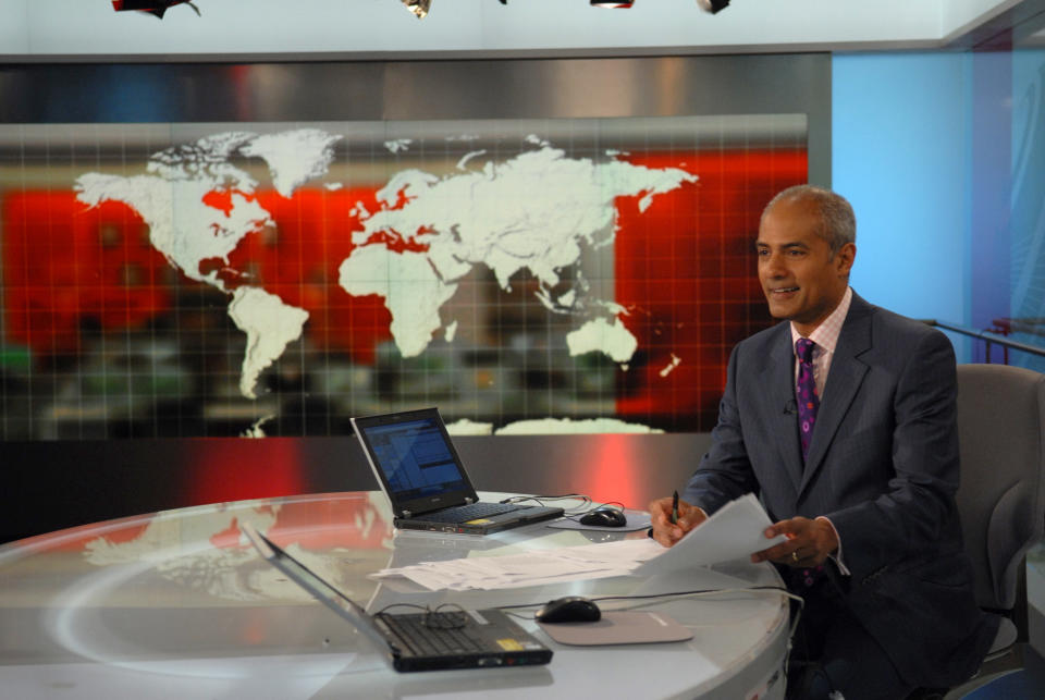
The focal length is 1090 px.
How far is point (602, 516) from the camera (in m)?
2.221
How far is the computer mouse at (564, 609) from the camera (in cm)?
146.6
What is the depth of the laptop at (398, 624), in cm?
132.4
